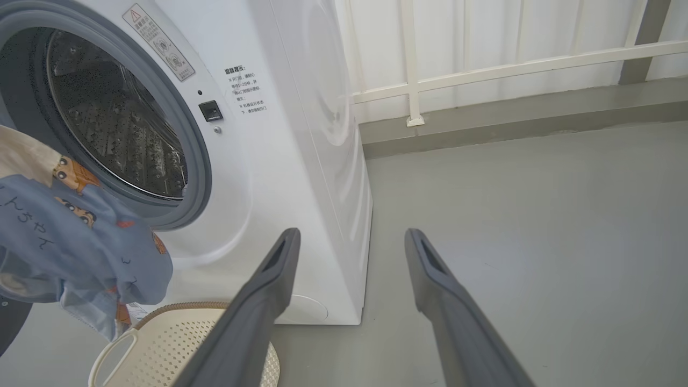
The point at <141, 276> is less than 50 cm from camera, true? yes
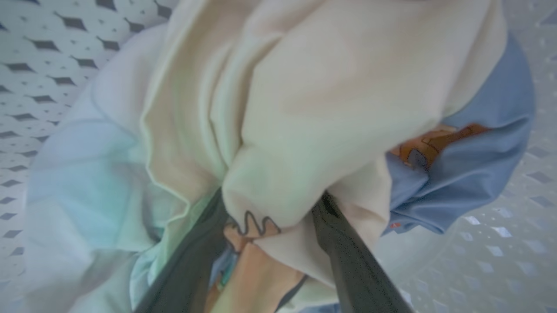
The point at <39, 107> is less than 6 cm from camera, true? no
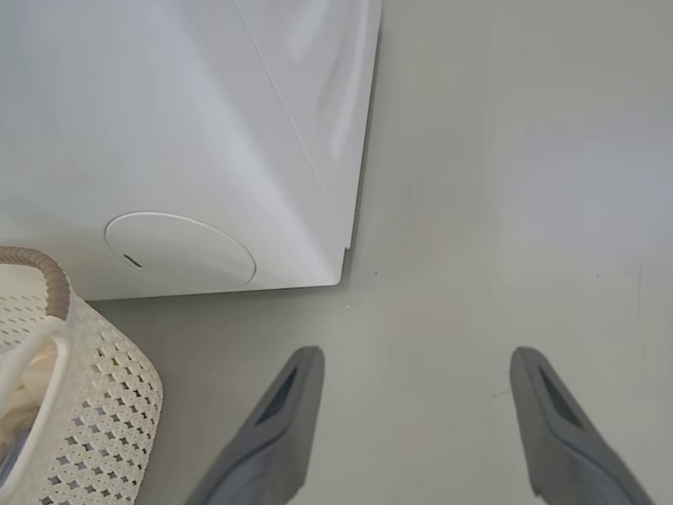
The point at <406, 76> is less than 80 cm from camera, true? yes
